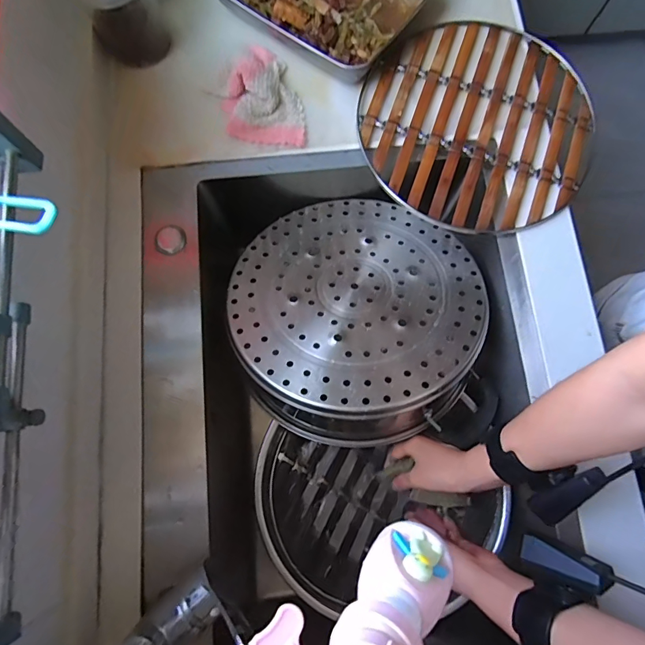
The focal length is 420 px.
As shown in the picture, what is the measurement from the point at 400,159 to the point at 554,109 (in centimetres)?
22.1

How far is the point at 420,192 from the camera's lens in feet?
1.692

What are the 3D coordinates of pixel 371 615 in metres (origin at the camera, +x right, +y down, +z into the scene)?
(0.020, 0.121, 0.174)

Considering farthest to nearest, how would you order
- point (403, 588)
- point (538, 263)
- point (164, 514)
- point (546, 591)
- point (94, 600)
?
point (164, 514) > point (538, 263) > point (94, 600) > point (546, 591) > point (403, 588)

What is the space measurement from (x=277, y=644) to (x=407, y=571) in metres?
0.074

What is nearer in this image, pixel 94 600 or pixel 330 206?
pixel 94 600

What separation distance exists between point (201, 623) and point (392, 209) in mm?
515

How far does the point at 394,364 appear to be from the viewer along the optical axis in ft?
1.511

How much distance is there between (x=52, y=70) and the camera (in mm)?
502

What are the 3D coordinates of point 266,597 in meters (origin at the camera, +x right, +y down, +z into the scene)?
(-0.076, 0.375, 0.575)

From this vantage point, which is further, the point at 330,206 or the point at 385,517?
the point at 330,206

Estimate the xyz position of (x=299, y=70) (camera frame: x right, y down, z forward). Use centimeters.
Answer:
(-3.1, -33.3, 55.7)

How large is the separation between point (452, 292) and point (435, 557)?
338 mm

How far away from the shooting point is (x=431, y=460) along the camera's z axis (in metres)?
0.478

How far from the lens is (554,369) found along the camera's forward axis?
479 mm

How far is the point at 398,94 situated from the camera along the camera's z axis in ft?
1.801

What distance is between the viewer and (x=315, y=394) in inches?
17.49

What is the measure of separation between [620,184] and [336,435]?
1446 mm

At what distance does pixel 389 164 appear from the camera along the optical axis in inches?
21.40

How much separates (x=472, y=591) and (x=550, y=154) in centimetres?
50.9

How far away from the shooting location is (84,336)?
47.0 centimetres

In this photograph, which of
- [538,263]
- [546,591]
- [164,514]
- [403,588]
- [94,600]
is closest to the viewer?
[403,588]

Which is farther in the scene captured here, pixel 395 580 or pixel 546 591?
pixel 546 591
